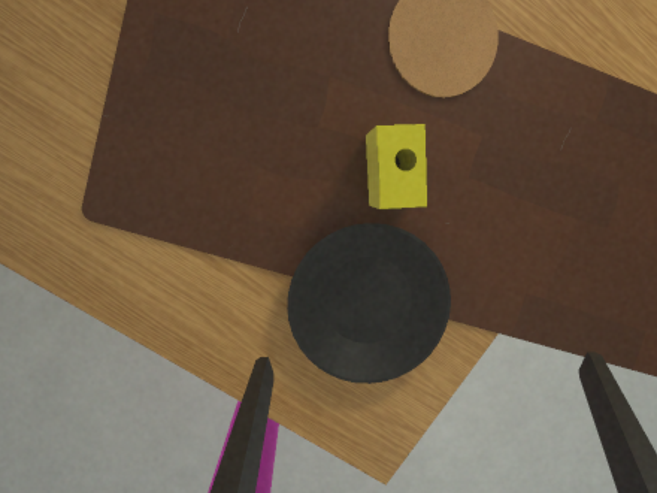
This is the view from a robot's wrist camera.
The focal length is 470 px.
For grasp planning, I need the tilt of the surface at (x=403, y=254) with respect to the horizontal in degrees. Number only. 32
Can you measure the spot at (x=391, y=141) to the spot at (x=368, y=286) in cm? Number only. 13.9
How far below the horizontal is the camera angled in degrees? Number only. 82
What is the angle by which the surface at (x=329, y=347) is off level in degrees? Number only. 33
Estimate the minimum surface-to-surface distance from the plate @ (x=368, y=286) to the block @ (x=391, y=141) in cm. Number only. 1.4
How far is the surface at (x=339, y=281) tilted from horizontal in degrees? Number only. 1
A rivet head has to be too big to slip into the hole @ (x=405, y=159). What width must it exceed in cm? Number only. 1.7
